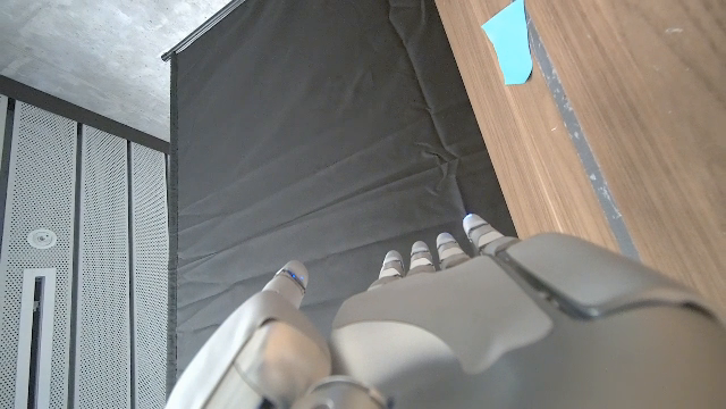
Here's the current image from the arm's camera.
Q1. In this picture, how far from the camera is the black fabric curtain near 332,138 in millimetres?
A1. The depth is 613 mm.

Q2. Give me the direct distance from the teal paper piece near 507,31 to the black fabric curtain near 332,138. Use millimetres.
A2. 397 mm

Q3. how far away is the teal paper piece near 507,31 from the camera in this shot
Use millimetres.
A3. 295 mm.

